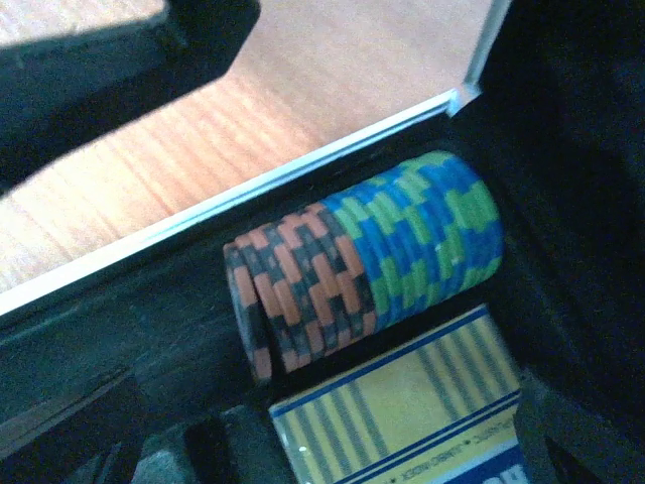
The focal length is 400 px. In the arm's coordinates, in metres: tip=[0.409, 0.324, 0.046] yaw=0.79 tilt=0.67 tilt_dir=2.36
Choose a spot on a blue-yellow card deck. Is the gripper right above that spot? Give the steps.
Blue-yellow card deck: at (421, 413)
Going straight down, the gripper lands at: (327, 376)
Offset right in the picture ≈ 0.024 m
Offset up in the picture ≈ -0.009 m
Picture right, in the arm's axes = (cos(yaw), sin(yaw)) = (cos(0.79), sin(0.79)) = (0.704, 0.710)
Picture up, in the arm's axes = (-sin(yaw), cos(yaw)) = (-0.710, 0.704)
Move = offset right × picture right + offset up × picture up = 0.024 × (0.704, 0.710) + (-0.009) × (-0.710, 0.704) = (0.023, 0.011) m
Goal = tip + move = (0.409, 0.324) + (0.023, 0.011) = (0.432, 0.335) m
Length of the move = √(0.023² + 0.011²) = 0.025 m
Lined up (within 0.02 m)? 0.025 ≥ 0.02, so no
